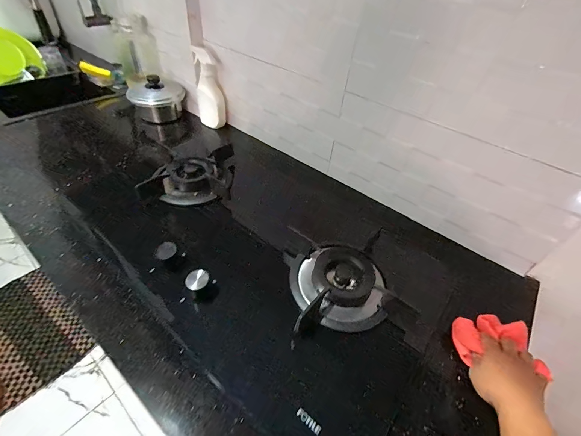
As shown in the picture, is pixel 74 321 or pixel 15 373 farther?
pixel 74 321

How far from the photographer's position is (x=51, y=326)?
1.327 m

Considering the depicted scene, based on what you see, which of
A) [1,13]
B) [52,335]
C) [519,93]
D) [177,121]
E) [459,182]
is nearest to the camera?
[519,93]

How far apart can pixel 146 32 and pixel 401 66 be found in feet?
2.868

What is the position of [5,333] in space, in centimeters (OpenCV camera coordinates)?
(-127.0, 51.4, 126.9)

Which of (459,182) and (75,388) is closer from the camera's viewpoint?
(459,182)

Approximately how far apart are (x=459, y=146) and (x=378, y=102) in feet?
0.624

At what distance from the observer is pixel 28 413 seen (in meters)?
1.079

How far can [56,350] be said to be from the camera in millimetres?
1258

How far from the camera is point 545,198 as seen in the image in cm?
52.4

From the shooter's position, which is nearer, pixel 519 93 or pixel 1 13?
pixel 519 93

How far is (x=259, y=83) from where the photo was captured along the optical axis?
0.830m

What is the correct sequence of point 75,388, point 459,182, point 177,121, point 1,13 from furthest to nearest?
1. point 1,13
2. point 75,388
3. point 177,121
4. point 459,182

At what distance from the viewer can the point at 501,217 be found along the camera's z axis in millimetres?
579

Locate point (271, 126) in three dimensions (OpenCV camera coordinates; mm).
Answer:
(-61, -287, 891)

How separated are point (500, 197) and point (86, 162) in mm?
1542

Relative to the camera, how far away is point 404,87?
58.6 cm

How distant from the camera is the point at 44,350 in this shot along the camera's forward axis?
124.9cm

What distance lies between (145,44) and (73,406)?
1391 millimetres

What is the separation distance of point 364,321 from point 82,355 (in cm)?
138.1

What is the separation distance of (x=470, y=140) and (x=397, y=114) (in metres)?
0.153

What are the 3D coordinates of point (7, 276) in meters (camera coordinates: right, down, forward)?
(-1.479, 0.304, 1.488)

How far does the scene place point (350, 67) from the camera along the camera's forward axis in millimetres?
625
